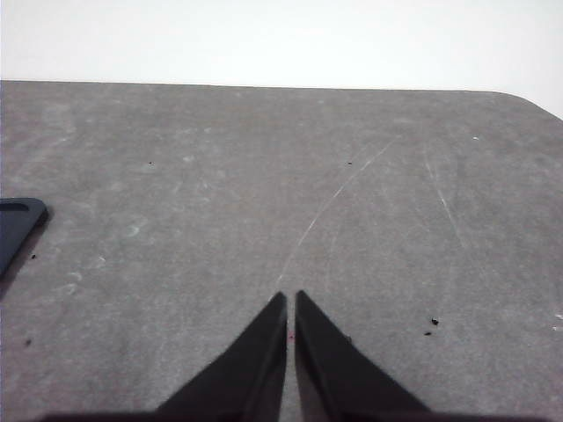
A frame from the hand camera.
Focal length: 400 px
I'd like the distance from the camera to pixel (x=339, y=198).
0.398 metres.
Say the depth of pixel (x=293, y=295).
0.283 metres.
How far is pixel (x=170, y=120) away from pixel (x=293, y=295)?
0.358 metres.
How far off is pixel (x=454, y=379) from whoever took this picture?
0.235 metres.
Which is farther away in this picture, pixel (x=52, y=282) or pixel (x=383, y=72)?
Pixel (x=383, y=72).
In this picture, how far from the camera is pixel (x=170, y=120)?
0.542 metres.
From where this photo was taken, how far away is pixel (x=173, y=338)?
0.248 metres.
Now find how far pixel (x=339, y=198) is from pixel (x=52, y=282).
0.255 metres.
